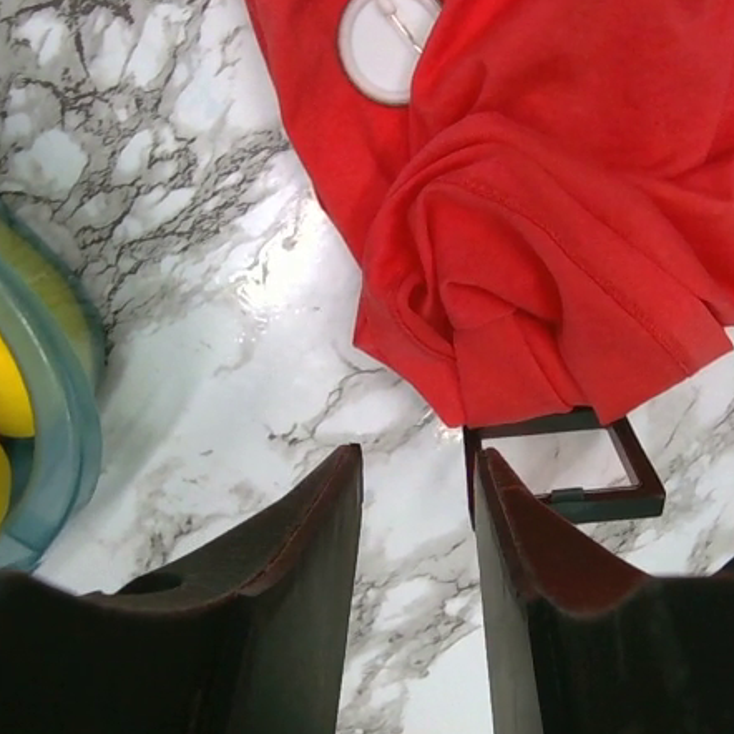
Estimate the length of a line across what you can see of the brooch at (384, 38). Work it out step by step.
True size: about 3.0 cm
Endpoints: (341, 23), (421, 51)
Size in pixels = sqrt((421 - 341)^2 + (51 - 23)^2) = 85 px
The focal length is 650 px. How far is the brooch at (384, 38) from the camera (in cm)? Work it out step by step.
Depth = focal length * true size / size in pixels = 650 * 3.0 / 85 = 22.9 cm
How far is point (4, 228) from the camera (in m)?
0.25
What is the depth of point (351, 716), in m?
0.37
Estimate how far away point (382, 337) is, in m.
0.25
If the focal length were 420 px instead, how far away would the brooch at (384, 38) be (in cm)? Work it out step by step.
Depth = focal length * true size / size in pixels = 420 * 3.0 / 85 = 14.8 cm
